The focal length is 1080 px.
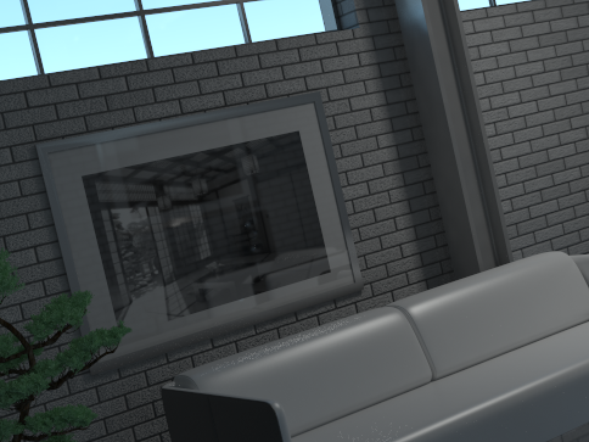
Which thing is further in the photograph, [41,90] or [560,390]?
[41,90]

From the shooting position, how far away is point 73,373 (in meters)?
3.21

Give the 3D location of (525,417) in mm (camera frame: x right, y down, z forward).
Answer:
(872, 741, 4072)

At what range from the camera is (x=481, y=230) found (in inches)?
220

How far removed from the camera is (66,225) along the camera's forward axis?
15.1 feet

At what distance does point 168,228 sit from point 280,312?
0.70m

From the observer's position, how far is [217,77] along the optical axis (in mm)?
5068

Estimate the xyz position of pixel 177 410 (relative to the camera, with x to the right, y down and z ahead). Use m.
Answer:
(-0.45, 0.73, 4.12)

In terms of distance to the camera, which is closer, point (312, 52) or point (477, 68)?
point (312, 52)

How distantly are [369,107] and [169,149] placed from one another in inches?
46.1

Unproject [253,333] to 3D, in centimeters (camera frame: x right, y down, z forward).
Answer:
(-19, 53, 507)

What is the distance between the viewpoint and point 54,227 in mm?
4587

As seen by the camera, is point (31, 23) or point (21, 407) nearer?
point (21, 407)

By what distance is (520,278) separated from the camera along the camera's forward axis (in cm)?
499

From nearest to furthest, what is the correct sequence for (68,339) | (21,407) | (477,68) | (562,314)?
(21,407) < (68,339) < (562,314) < (477,68)

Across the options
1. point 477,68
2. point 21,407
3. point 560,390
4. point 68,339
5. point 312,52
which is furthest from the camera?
point 477,68

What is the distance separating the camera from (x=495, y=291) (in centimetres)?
489

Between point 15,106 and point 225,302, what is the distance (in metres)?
1.29

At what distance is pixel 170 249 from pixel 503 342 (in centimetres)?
154

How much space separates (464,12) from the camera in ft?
19.4

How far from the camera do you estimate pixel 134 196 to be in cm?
478

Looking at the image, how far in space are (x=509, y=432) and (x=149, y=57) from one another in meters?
2.41

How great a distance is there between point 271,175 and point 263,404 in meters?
1.81
